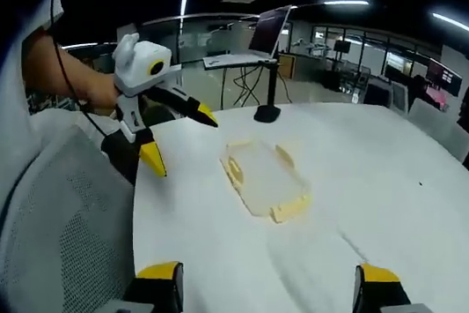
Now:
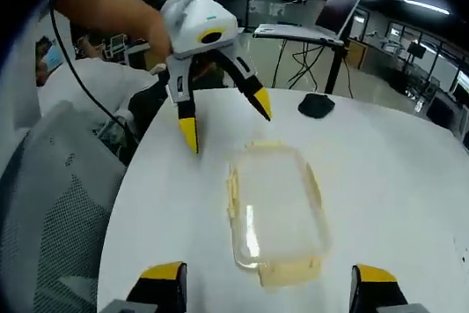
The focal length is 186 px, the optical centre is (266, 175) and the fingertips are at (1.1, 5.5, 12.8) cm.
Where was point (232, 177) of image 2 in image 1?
[229, 163]
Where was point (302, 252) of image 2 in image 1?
[292, 194]
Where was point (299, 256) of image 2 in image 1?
[291, 196]
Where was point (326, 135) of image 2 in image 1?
[281, 131]
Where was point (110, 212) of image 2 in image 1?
[130, 231]
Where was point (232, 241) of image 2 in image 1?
[243, 201]
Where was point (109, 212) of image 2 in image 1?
[129, 232]
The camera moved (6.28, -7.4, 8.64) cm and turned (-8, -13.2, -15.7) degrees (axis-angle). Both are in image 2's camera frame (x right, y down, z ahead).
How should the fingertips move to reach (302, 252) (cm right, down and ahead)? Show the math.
In image 1: (292, 194)
Lens distortion: small
With the camera's turn undone = (292, 194) rotated by (8, 13.2, 15.7) degrees = (334, 181)
Parallax in y = 181 − 252 = -71 px
Pixels from centre = 181 − 175 = 6 px
Depth = (focal length × move down − pixels from centre × move ahead) ÷ parallax = (186 × (-7.4) − 6 × 8.64) ÷ (-71) = (-1376.4 − 51.84) ÷ (-71) = -1428.24 ÷ (-71) = 20.1 cm
Right of the camera ≈ 4.2 cm
Down from the camera ≈ 8.9 cm
Offset = (right, down, depth) − fingertips = (4.2, 8.9, 20.1) − (1.1, 5.5, 12.8) = (3.1, 3.4, 7.3) cm
If I closed now, would that point be between the fingertips? no
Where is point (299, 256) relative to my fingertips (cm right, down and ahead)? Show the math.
In image 1: (291, 196)
Lens distortion: too large to triangulate
Depth ≈ 18.9 cm
Right of the camera ≈ 3.6 cm
Down from the camera ≈ 8.8 cm
Offset = (right, down, depth) − fingertips = (3.6, 8.8, 18.9) − (1.1, 5.5, 12.8) = (2.5, 3.3, 6.1) cm
If I closed now, would that point be between the fingertips? no
